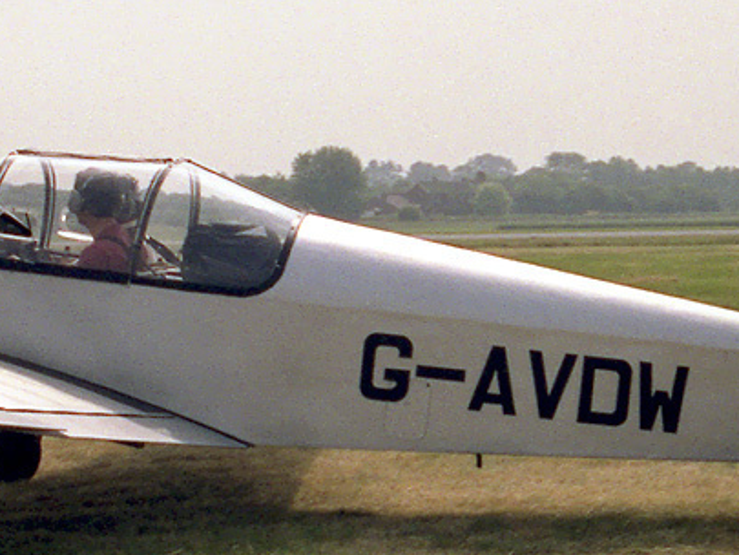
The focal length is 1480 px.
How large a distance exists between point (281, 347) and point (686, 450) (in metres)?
2.15

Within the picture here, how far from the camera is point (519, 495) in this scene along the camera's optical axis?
8386 mm

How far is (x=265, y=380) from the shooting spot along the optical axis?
306 inches

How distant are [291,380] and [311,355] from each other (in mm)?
173

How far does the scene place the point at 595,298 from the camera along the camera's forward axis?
7.60 meters

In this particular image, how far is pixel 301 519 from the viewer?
7838mm

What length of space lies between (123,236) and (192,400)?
3.24 ft

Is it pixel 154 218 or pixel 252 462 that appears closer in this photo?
pixel 154 218

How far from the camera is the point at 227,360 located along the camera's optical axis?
308 inches

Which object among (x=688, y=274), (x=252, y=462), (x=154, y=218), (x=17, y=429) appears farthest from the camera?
(x=688, y=274)

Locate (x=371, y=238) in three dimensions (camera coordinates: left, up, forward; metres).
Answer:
(-0.01, 0.21, 8.16)

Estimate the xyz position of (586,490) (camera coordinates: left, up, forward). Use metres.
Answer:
(-1.25, -1.23, 8.49)

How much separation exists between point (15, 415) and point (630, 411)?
300 cm

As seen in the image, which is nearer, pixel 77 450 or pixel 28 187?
pixel 28 187

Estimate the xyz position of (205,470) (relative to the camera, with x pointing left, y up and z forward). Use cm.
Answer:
(106, -124, 944)

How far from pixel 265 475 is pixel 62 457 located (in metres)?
1.63

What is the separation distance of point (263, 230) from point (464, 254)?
3.60 ft

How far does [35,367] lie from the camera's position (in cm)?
801

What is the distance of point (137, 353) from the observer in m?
7.92

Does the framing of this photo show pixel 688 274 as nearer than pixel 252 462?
No

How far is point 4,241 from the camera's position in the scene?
8.20 m

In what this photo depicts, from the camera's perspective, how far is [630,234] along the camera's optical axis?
5967 centimetres

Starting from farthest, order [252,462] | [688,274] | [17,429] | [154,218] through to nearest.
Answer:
[688,274] > [252,462] > [154,218] > [17,429]
